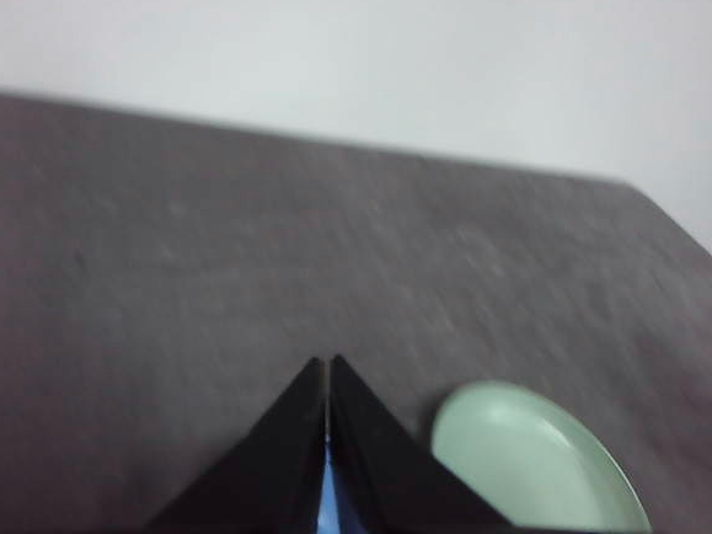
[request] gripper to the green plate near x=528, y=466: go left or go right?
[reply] I'd say right.
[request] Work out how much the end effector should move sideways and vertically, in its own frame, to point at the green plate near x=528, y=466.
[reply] You'd move 17.7 centimeters to the right and 29.2 centimeters down.
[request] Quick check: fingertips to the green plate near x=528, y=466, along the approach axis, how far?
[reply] The green plate near x=528, y=466: 29.1 centimeters.
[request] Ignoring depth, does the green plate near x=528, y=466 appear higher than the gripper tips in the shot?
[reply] No.
